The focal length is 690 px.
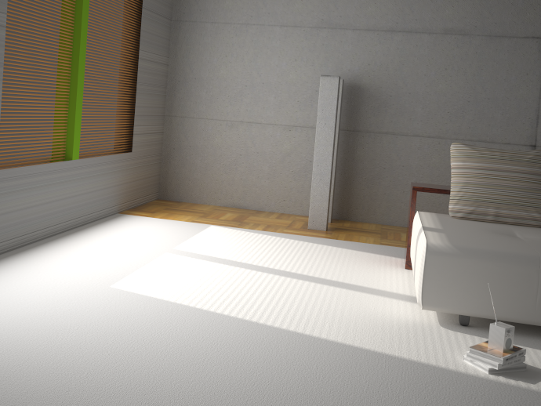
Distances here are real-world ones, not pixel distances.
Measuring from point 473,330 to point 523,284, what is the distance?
1.38ft

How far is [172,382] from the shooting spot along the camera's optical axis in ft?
10.6

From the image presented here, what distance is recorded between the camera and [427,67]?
26.9 feet

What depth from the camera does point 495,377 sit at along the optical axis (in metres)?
3.74

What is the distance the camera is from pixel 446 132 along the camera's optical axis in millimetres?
8246

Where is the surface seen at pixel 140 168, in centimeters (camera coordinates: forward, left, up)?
(814, 154, 41)

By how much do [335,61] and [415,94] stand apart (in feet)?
3.35

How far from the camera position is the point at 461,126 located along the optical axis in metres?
8.21

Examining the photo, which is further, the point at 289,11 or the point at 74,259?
the point at 289,11

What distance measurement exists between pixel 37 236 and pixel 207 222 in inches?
84.1

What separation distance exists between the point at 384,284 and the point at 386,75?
3.55 m

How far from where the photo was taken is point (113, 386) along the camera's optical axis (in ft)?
10.2

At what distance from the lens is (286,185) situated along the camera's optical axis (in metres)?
8.64

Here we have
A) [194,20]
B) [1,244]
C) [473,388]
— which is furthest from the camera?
[194,20]

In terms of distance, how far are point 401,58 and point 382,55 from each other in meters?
0.23

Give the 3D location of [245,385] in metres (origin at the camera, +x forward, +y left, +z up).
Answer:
(3.30, 0.12, -0.84)

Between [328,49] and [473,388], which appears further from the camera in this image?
[328,49]

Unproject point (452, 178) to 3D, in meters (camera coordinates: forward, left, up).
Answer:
(5.85, -1.50, 0.21)

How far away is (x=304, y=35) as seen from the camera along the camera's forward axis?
8.38 m

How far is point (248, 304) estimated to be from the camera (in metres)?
4.60

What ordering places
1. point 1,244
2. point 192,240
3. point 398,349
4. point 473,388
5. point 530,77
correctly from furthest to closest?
1. point 530,77
2. point 192,240
3. point 1,244
4. point 398,349
5. point 473,388

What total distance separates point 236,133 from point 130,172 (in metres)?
1.53

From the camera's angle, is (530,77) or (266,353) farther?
(530,77)
